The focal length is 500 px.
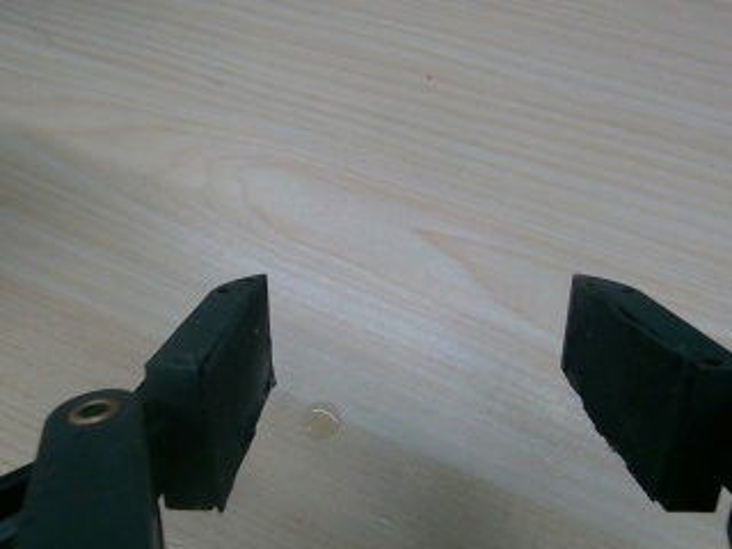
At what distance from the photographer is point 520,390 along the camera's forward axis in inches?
5.61

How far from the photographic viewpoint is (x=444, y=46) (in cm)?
23.4

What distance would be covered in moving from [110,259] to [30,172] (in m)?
0.054

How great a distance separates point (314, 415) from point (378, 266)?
53 millimetres

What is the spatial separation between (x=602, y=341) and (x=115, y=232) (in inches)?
6.02

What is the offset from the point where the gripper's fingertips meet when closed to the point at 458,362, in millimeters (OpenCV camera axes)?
(17, 20, 34)

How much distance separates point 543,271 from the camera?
0.165 m

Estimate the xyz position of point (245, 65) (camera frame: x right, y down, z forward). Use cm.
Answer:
(-5.3, -9.3, 22.2)

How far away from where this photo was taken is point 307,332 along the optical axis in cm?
15.1

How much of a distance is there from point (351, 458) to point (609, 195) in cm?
13.5

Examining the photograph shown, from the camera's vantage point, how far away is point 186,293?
157 millimetres

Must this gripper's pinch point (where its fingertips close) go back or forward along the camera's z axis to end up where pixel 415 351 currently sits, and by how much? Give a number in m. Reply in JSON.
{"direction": "forward", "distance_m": 0.036}

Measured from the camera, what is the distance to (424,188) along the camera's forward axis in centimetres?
18.4

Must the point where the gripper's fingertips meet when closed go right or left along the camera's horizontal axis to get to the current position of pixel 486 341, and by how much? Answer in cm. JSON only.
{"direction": "right", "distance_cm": 2.6}

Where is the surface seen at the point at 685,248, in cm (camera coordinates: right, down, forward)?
(11.3, -0.9, 17.2)

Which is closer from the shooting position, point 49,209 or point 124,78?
point 49,209

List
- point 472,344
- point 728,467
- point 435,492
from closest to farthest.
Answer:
point 728,467 → point 435,492 → point 472,344

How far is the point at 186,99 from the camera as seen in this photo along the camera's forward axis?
0.680ft

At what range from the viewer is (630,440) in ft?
0.263

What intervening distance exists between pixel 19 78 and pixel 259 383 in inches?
7.97

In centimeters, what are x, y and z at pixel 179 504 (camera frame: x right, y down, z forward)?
(-2.7, 3.3, 7.2)

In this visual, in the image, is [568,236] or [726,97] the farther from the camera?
[726,97]

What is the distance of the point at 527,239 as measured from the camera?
173 millimetres

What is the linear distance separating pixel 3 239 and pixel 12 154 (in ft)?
0.135

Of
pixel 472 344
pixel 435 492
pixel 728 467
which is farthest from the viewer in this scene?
pixel 472 344

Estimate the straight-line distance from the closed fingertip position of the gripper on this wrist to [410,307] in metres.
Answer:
0.044

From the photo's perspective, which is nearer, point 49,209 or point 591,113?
point 49,209
